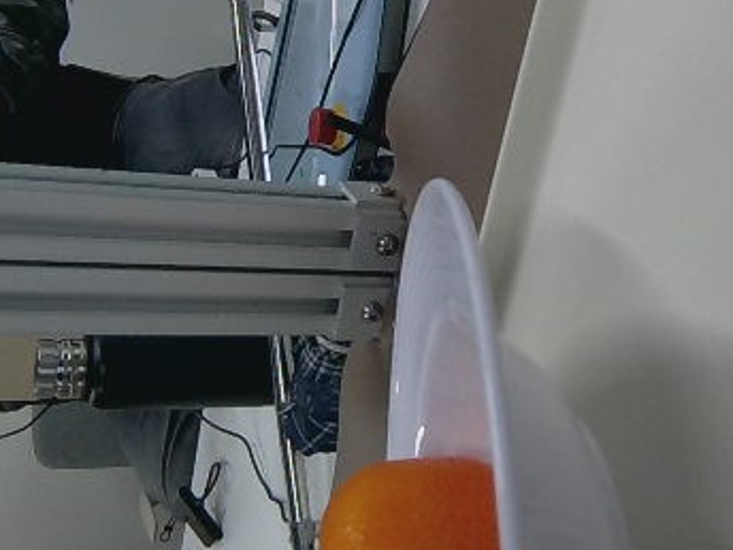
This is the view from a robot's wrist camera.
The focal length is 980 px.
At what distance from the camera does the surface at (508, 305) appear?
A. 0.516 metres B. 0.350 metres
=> B. 0.350 metres
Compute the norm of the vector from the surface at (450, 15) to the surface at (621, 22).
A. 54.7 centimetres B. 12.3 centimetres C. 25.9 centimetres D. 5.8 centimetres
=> B. 12.3 centimetres
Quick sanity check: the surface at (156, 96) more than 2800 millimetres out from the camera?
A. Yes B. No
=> B. No
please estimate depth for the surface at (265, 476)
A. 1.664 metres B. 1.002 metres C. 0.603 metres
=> B. 1.002 metres
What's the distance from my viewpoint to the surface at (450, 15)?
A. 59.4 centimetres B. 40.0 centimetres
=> B. 40.0 centimetres
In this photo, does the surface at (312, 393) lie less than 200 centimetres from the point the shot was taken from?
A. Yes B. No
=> A. Yes
